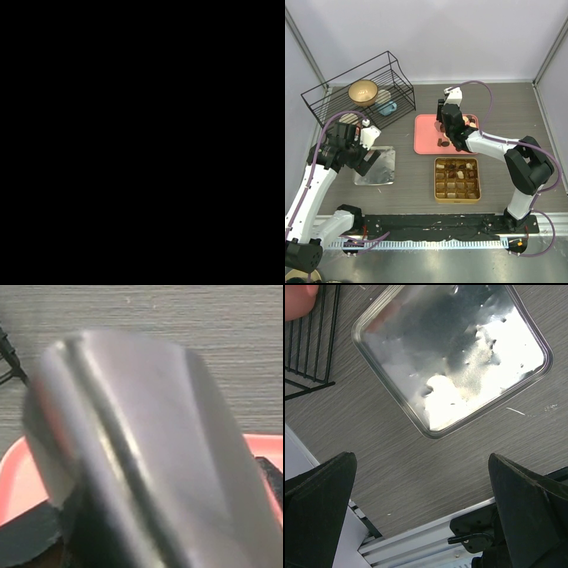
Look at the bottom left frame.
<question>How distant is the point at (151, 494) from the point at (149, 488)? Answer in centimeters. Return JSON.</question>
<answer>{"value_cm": 0.1}</answer>
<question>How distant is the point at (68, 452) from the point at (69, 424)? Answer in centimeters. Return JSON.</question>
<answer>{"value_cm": 0.5}</answer>
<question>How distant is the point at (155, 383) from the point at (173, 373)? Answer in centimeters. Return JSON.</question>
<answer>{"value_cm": 0.7}</answer>
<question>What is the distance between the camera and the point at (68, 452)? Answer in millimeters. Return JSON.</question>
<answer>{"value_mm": 89}</answer>
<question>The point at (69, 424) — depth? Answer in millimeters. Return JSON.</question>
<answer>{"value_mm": 89}</answer>
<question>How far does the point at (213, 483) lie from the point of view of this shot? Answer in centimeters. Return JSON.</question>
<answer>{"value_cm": 8.9}</answer>
